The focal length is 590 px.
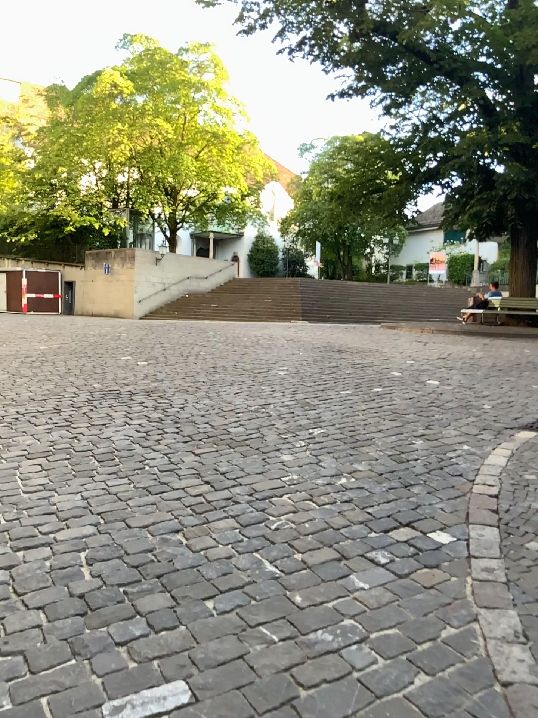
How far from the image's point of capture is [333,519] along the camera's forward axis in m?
3.27

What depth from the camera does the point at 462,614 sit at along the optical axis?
239 cm

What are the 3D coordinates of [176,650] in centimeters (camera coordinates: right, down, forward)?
(-32, 106, 210)

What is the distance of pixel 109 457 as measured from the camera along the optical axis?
416 cm

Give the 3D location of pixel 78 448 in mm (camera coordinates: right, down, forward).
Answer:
(-1373, 707, 4309)

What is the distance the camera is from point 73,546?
2828mm

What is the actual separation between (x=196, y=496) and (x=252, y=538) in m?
0.62

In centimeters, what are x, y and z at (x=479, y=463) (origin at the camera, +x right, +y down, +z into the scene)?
(150, 79, 421)

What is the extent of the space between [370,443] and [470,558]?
1.84m

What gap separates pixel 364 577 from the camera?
2652 mm

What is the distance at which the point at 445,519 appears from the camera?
3.29m

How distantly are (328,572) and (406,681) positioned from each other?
2.40 feet

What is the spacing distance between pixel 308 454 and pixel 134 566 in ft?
6.30

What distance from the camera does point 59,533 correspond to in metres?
2.96

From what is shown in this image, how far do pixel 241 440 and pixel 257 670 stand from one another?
2672 millimetres

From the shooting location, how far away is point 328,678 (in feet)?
6.50

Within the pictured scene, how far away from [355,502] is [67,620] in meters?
1.79

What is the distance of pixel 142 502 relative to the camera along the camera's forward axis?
3398mm
